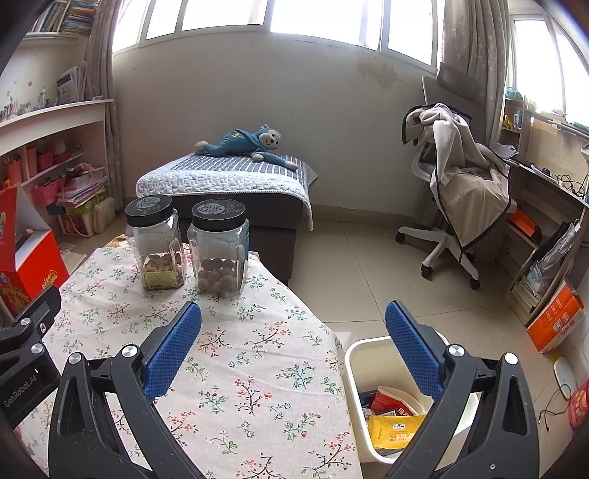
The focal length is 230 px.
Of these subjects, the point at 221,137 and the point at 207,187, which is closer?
the point at 207,187

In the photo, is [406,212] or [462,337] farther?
[406,212]

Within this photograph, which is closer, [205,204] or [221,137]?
[205,204]

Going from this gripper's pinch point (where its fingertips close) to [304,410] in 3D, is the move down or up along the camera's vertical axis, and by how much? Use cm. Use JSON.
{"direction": "down", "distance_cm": 18.6}

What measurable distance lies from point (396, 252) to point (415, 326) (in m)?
1.15

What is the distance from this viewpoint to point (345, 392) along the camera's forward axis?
27.4 cm

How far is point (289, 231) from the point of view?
0.69 meters

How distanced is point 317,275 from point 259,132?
2.125ft

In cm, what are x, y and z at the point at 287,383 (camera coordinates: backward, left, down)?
(-27.4, 1.1, 19.9)

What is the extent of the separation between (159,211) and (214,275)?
145mm

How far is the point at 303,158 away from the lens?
1.18 metres

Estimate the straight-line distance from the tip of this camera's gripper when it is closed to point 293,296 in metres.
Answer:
0.33

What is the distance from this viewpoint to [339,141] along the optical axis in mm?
1135

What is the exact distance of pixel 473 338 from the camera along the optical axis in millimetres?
640

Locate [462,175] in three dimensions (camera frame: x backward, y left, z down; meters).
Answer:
(-0.708, -0.680, -0.264)

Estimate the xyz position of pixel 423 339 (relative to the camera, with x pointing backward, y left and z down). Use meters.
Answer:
(-0.077, -0.053, 0.041)

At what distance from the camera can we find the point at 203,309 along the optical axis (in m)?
0.36

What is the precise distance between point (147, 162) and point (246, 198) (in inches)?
37.53

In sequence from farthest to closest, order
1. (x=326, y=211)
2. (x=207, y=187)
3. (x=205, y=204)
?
(x=326, y=211) → (x=207, y=187) → (x=205, y=204)

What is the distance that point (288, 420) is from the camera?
224 mm

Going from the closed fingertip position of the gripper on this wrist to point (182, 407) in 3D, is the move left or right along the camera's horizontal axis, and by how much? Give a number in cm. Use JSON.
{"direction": "left", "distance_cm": 14.9}

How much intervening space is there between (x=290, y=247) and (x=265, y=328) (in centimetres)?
38.8

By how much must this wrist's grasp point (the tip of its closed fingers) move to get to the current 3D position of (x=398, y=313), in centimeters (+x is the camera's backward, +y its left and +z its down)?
(3.2, -4.8, -0.2)

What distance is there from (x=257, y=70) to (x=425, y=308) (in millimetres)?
1360

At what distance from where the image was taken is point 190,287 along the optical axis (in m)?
0.41

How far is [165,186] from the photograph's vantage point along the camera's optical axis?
0.61 m

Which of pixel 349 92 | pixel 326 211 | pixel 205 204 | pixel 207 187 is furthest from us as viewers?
pixel 326 211
